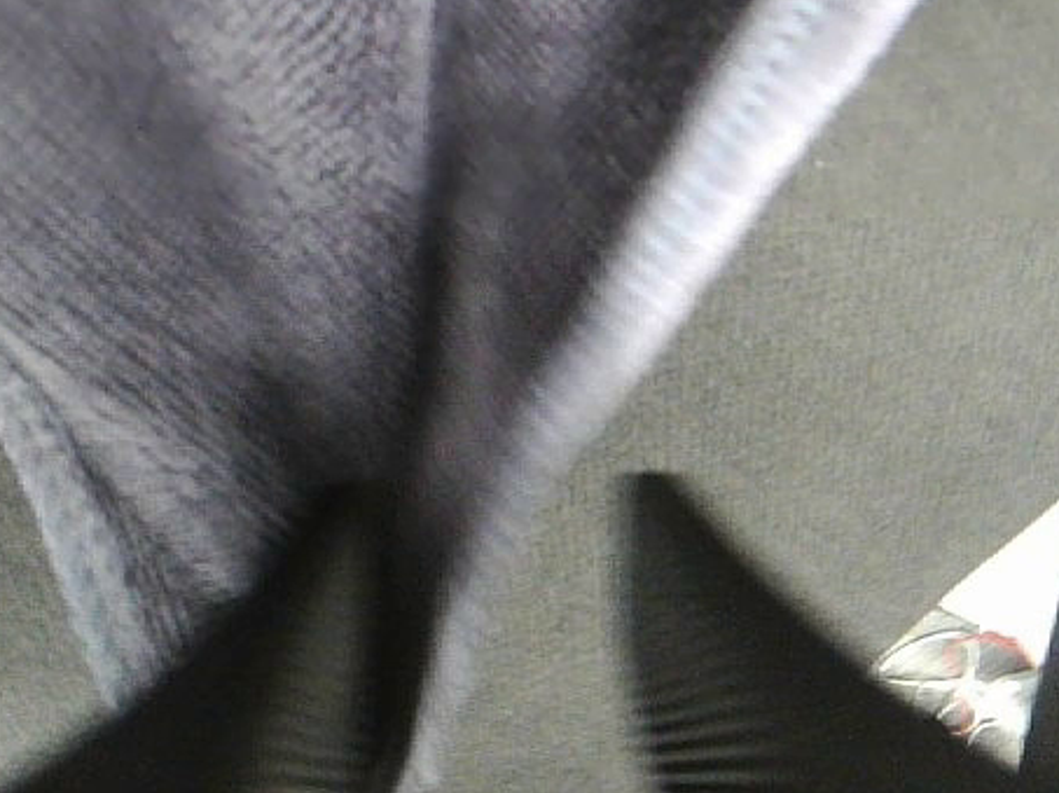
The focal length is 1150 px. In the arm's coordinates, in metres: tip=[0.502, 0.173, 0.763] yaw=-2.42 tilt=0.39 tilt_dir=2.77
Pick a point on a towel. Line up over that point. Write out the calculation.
Towel: pixel (216, 104)
Spot straight below the gripper: (487, 563)
Error right in the image ≈ -0.022 m
Error up in the image ≈ 0.046 m
Image right, in the arm's axes = (cos(yaw), sin(yaw)) = (cos(-2.42), sin(-2.42)) = (-0.751, -0.661)
Image up, in the arm's axes = (-sin(yaw), cos(yaw)) = (0.661, -0.751)
Move = error right × image right + error up × image up = -0.022 × (-0.751, -0.661) + 0.046 × (0.661, -0.751) = (0.047, -0.020) m
Target = tip + move = (0.502, 0.173) + (0.047, -0.020) = (0.549, 0.153) m
Length of the move = √(0.047² + (-0.020)²) = 0.051 m
Lined up before moving (within 0.02 m)? 0.051 ≥ 0.02, so no
